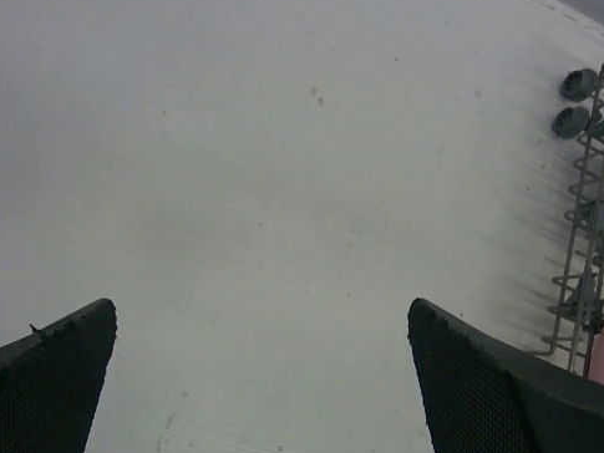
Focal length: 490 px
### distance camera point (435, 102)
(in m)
0.501 meters

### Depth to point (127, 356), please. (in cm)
36.5 centimeters

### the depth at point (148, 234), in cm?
38.7 centimeters

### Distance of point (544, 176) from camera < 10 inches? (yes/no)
no

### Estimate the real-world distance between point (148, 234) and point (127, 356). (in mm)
97 millimeters

